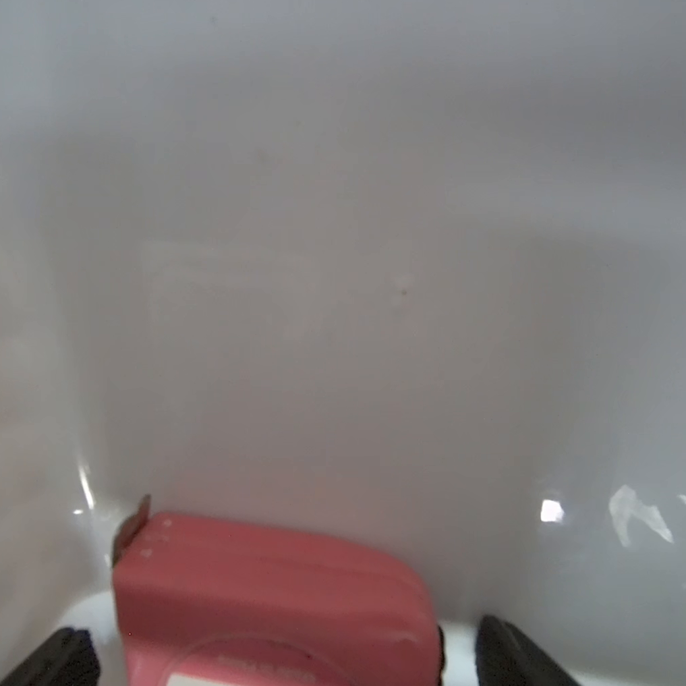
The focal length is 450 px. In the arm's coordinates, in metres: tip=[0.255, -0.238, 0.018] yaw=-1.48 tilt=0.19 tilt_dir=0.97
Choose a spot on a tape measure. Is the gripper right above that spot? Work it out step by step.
Tape measure: pixel (270, 634)
Spot straight below the gripper: (286, 649)
Error right in the image ≈ -0.001 m
Error up in the image ≈ 0.015 m
Image right, in the arm's axes = (cos(yaw), sin(yaw)) = (cos(-1.48), sin(-1.48)) = (0.091, -0.996)
Image up, in the arm's axes = (-sin(yaw), cos(yaw)) = (0.996, 0.091)
Move = error right · image right + error up · image up = -0.001 · (0.091, -0.996) + 0.015 · (0.996, 0.091) = (0.015, 0.002) m
Goal = tip + move = (0.255, -0.238) + (0.015, 0.002) = (0.270, -0.236) m
Length of the move = √(0.015² + 0.002²) = 0.015 m
Lined up (within 0.02 m)? 0.015 < 0.02, so yes
